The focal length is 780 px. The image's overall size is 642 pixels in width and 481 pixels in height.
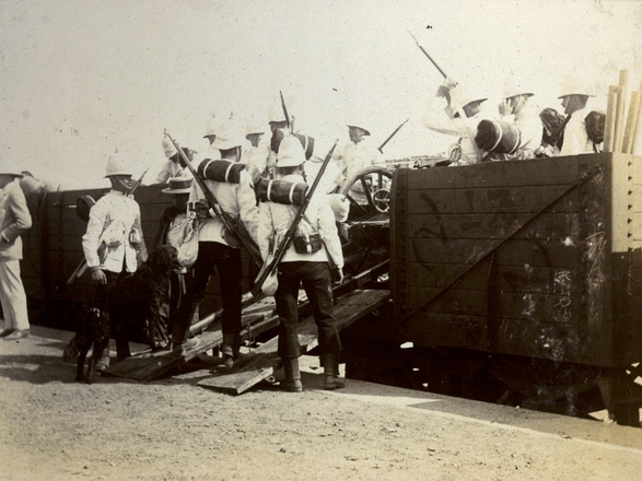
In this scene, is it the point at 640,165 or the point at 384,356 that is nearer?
the point at 640,165

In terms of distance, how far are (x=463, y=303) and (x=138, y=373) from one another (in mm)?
3249

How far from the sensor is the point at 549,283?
21.9ft

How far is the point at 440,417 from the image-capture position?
635cm

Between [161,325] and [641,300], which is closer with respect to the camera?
[641,300]

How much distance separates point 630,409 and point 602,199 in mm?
1839

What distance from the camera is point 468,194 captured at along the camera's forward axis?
7.27 m

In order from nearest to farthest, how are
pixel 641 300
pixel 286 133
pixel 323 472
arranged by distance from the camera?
pixel 323 472, pixel 641 300, pixel 286 133

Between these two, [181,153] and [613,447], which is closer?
[613,447]

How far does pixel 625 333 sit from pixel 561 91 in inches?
111

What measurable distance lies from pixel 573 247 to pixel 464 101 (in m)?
3.08

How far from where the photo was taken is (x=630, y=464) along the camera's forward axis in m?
5.23

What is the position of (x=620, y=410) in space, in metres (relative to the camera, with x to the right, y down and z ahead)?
(2.55, 1.45, 6.62)

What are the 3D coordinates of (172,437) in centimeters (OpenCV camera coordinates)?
(-111, 148, 581)

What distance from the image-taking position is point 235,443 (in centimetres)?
570

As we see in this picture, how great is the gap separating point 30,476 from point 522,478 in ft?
11.1

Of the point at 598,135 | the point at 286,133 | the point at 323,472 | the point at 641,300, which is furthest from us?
the point at 286,133

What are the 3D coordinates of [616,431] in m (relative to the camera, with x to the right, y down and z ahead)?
(2.32, 1.50, 6.12)

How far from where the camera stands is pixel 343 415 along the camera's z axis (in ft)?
20.9

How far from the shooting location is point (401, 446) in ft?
18.4

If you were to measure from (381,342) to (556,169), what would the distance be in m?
2.88

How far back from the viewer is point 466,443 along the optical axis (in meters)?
5.68

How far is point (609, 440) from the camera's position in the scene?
5883 millimetres
